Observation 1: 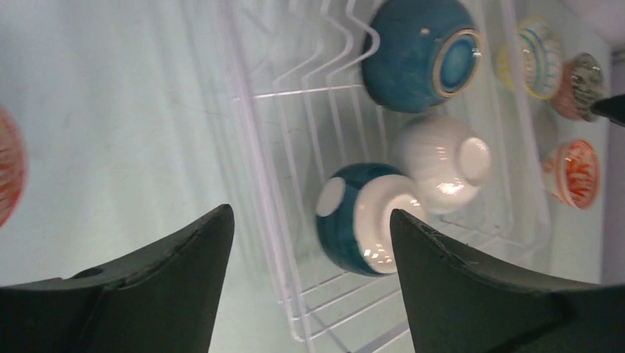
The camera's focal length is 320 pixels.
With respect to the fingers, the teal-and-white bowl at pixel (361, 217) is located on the right.
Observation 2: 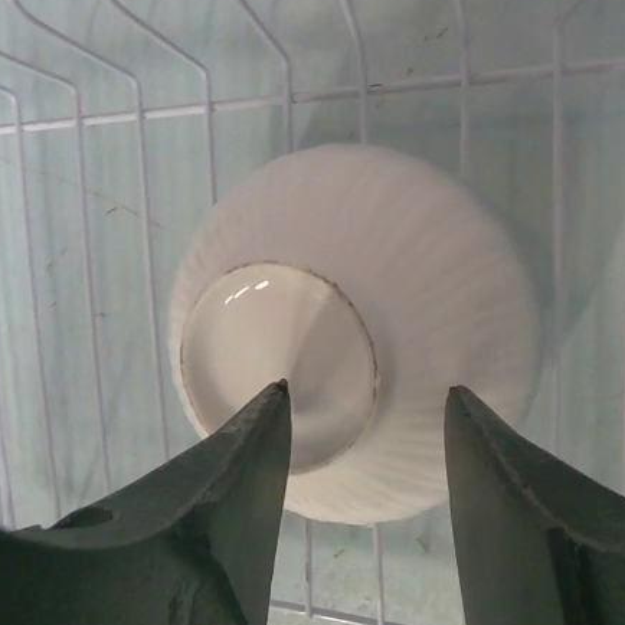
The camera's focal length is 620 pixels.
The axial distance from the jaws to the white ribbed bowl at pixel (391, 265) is 26 millimetres.
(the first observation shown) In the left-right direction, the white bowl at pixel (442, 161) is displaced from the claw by 134 millimetres right.
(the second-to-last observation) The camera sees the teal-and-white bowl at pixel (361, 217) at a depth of 273 millimetres.
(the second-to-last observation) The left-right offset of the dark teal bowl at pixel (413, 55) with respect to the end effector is 89 millimetres right.
